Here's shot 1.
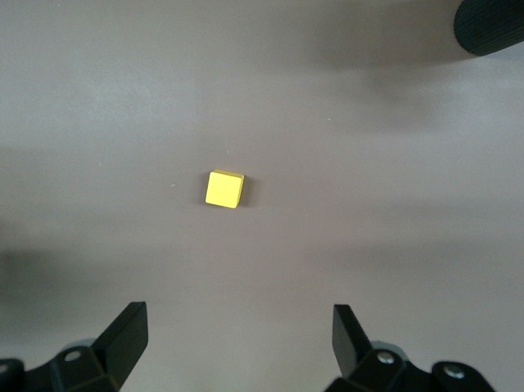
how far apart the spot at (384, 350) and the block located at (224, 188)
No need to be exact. 16 inches
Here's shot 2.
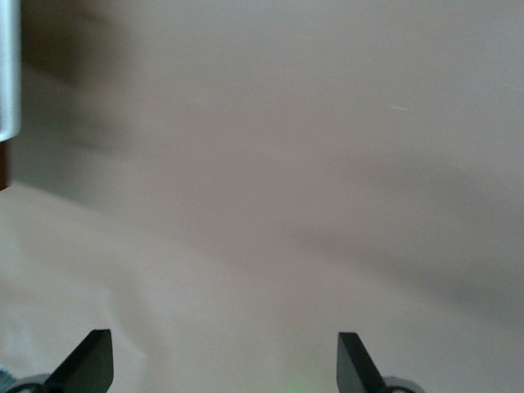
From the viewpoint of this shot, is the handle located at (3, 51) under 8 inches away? No
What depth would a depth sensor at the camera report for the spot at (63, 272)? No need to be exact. 24 inches
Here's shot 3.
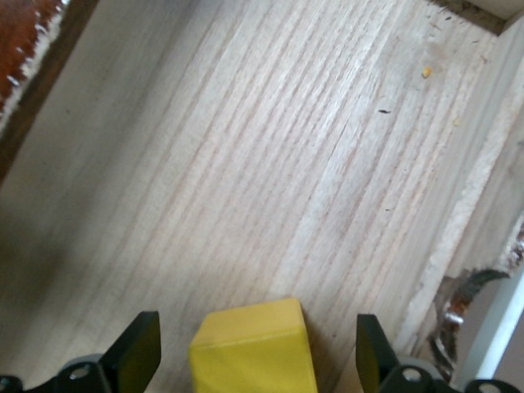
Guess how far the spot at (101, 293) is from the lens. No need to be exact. 8 inches
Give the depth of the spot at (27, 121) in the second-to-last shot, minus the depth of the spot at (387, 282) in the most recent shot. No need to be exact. 13 inches
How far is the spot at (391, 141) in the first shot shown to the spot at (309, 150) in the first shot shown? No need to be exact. 5 inches
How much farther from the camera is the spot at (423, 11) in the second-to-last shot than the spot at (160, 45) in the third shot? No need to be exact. 7 inches
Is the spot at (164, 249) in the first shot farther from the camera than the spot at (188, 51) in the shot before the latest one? Yes
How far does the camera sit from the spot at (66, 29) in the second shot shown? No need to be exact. 19 inches
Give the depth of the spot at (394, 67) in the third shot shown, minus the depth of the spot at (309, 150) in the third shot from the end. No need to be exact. -12 inches
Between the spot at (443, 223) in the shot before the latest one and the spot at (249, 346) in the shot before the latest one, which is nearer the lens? The spot at (443, 223) in the shot before the latest one
